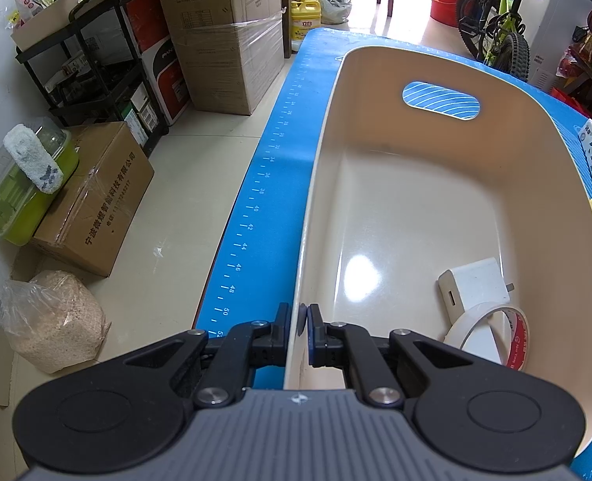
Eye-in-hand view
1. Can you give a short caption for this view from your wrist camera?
A black gripper closes around the rim of a cream plastic bin holding a roll of tape and a white block.
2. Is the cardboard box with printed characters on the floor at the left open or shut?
The cardboard box is shut.
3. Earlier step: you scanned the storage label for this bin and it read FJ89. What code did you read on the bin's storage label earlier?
The storage label read FJ89.
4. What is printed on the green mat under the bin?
The mat is blue rather than green, and it has white ruler-like markings printed along its edge.
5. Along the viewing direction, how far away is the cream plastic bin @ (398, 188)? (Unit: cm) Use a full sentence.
Looking through the camera, the cream plastic bin @ (398, 188) is about 27.0 centimeters away.
